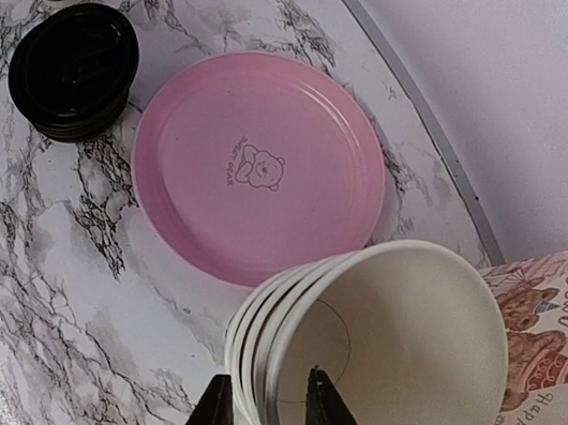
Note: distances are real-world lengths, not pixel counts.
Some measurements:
Distance of the point at (288, 181) relative to the point at (257, 86)?
8.9 cm

Distance of the point at (448, 238) relative to the point at (42, 238)?
35.4 cm

Distance of the point at (393, 165) relative to the point at (371, 145)?
4.5 cm

